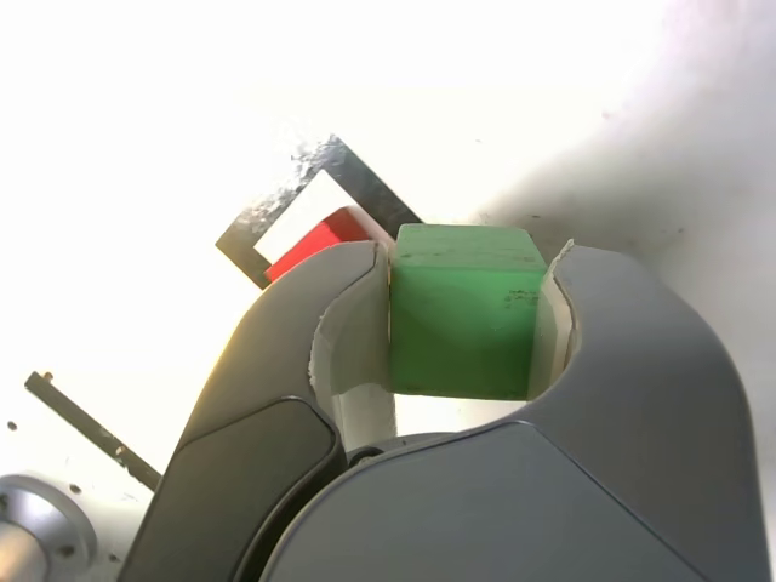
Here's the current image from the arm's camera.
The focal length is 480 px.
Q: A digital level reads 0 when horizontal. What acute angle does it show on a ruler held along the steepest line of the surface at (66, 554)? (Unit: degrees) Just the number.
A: 29
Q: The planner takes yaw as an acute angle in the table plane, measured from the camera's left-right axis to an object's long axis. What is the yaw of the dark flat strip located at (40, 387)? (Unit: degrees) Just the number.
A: 43
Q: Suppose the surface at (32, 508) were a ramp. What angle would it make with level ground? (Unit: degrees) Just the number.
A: 31
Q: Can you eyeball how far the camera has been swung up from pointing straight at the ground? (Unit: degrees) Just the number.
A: 22
